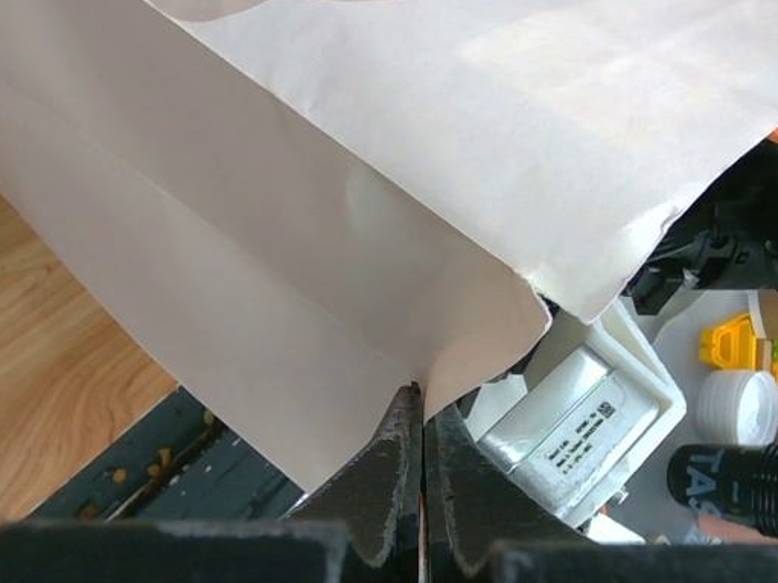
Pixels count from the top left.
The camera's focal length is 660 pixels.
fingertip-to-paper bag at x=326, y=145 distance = 6.0 centimeters
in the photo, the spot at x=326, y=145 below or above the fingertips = above
